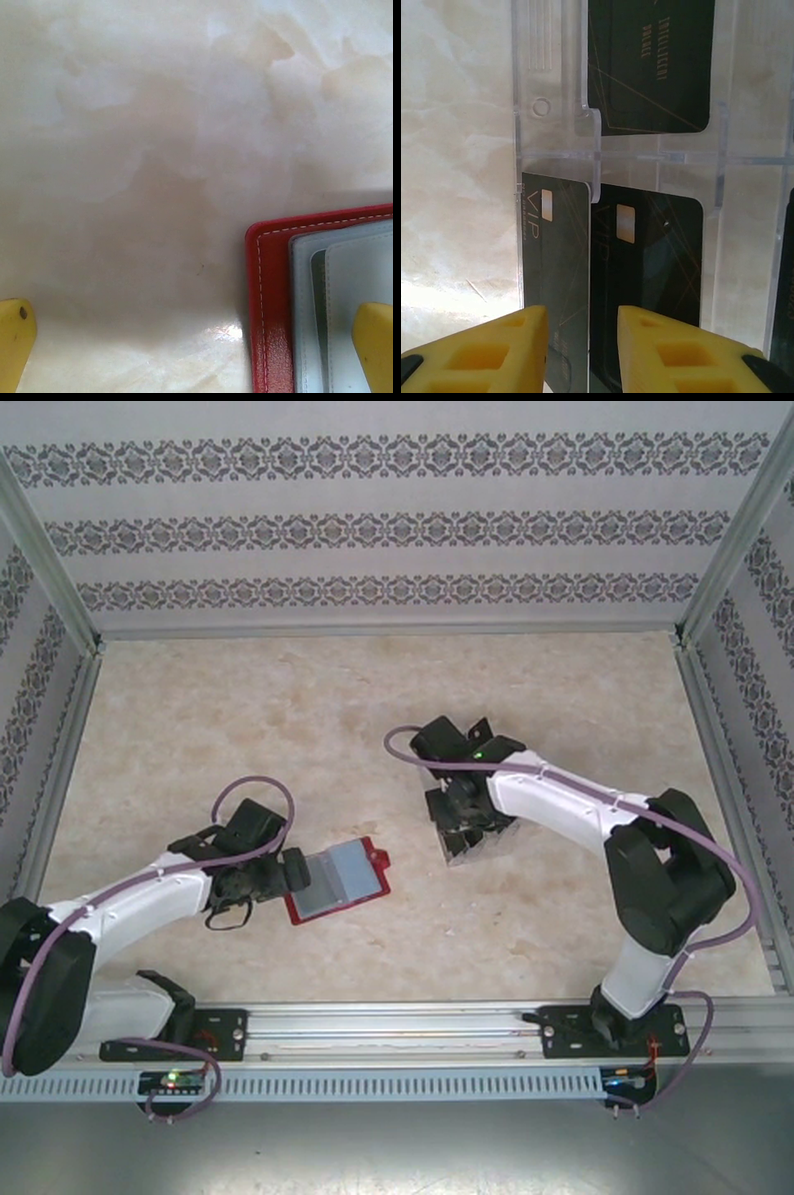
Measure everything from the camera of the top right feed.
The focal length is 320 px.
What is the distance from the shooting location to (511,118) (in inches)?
5.35

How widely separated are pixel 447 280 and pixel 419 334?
1.20 inches

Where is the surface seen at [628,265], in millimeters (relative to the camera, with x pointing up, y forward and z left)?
(-21, 99, -9)

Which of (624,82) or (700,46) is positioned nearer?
(700,46)

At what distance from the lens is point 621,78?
9.4 centimetres

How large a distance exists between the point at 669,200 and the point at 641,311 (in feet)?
0.098

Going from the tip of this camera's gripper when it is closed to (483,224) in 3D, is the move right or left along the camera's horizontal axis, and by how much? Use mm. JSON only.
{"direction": "left", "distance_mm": 47}

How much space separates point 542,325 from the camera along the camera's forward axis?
8.3 cm

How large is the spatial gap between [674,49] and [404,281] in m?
0.144

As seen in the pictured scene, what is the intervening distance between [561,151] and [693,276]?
8.0cm

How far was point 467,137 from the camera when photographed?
135 millimetres

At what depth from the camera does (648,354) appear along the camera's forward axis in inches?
2.54

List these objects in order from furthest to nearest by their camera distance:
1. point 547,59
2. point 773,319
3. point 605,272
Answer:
point 547,59 > point 605,272 > point 773,319

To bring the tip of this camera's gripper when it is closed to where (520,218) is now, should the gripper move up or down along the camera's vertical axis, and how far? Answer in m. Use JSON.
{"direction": "up", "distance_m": 0.027}

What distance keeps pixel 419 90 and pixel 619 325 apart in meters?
0.121

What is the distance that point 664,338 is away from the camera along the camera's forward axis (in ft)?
0.233

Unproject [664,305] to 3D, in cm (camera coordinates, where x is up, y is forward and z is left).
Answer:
(-3.0, 8.9, -1.8)

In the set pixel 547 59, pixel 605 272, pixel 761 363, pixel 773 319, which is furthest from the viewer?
pixel 547 59

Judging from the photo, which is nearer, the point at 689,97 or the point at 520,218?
the point at 689,97

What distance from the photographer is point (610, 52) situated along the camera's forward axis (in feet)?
0.320

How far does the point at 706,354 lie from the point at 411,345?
0.141 meters

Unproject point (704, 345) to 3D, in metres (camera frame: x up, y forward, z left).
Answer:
(-0.032, 0.069, -0.023)

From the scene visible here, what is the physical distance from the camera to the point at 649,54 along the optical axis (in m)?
0.085

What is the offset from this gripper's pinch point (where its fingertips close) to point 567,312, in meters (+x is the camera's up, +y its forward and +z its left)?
(-0.004, 0.019, 0.006)

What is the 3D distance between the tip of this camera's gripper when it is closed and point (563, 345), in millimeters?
31

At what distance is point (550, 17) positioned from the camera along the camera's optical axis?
0.432 ft

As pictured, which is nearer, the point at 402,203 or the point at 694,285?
the point at 694,285
